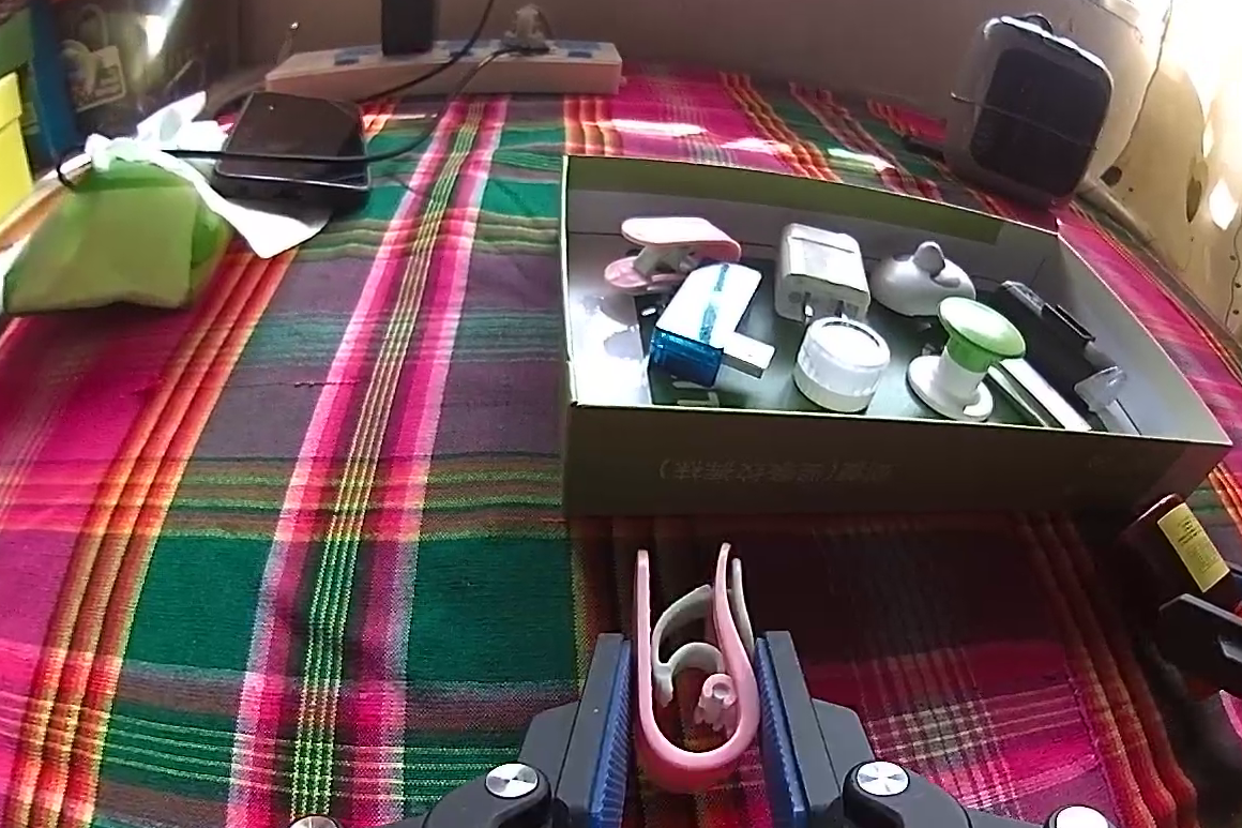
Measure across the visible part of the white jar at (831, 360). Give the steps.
Real size: about 2.7 cm
Opposite edges: (800, 347), (879, 380)
Size in the image = sqrt((879 - 800)^2 + (380 - 347)^2) = 86 px
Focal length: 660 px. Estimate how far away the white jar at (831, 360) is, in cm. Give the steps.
Depth = focal length * real size / size in the image = 660 * 2.7 / 86 = 20.7 cm
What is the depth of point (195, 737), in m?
0.105
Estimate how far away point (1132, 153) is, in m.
0.531
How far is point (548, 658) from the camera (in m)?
0.137
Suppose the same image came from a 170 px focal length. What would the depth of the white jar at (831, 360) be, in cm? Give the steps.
Depth = focal length * real size / size in the image = 170 * 2.7 / 86 = 5.3 cm
